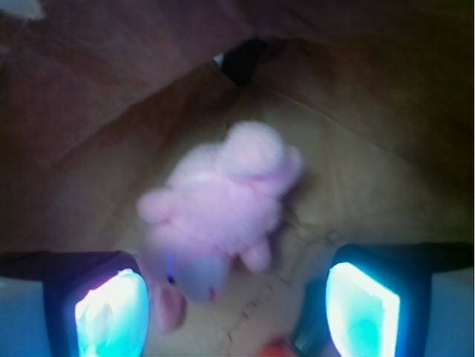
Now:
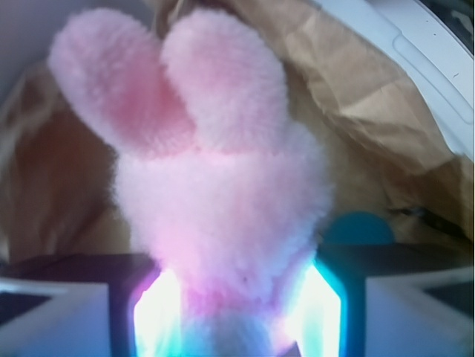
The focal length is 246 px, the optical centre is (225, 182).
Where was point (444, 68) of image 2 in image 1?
out of view
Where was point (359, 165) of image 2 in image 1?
[449, 192]
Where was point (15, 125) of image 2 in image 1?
out of view
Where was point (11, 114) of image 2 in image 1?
out of view
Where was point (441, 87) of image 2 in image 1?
out of view
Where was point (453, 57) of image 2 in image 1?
out of view
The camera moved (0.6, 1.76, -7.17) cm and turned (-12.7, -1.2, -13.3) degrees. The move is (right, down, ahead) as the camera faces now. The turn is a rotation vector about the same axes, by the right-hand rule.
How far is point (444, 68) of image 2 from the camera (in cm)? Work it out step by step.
Match in image 1: out of view, so can't triangulate
Depth ~ 16.5 cm
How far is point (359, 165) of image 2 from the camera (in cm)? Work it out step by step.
Match in image 1: (449, 192)
Lens distortion: too large to triangulate
Depth ~ 17.2 cm
